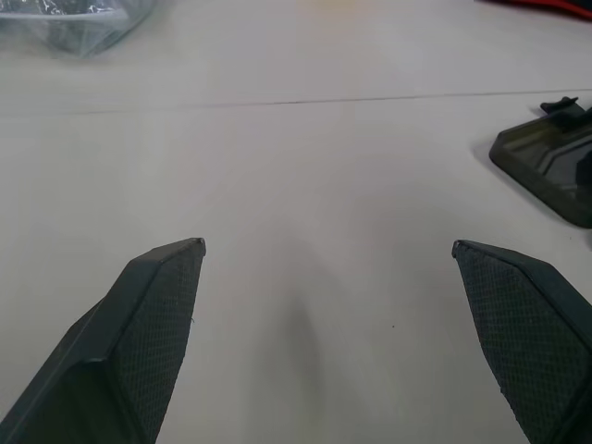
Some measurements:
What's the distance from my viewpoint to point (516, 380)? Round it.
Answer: Roughly 7 cm from the viewpoint.
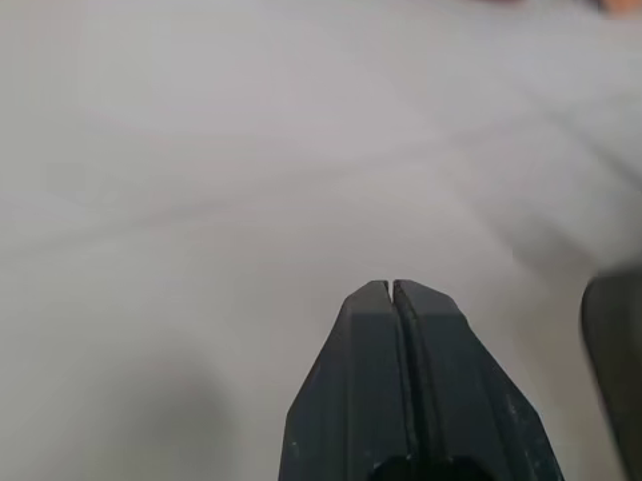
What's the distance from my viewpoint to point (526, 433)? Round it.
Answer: Roughly 6 cm from the viewpoint.
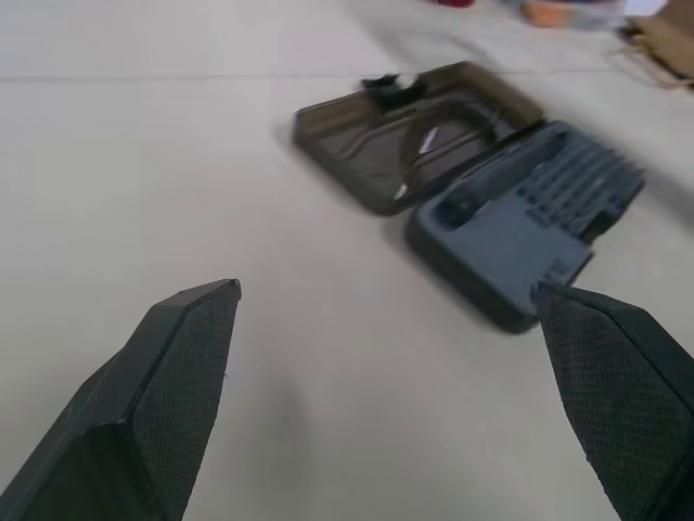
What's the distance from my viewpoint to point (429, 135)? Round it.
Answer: Roughly 28 cm from the viewpoint.
